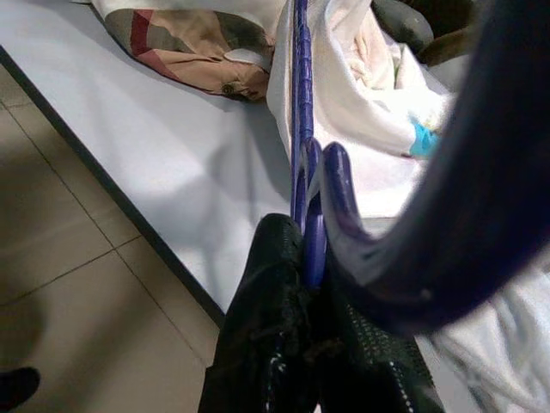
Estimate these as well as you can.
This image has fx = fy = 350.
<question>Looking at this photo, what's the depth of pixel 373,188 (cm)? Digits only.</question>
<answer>32.1</answer>
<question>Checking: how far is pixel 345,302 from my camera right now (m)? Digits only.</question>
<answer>0.070</answer>
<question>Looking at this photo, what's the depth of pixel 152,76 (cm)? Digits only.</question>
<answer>30.4</answer>
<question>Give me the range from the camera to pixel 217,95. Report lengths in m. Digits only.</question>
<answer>0.332</answer>
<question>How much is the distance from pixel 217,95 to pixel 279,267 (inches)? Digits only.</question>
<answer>11.5</answer>
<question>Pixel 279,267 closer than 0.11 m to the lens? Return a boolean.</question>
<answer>True</answer>
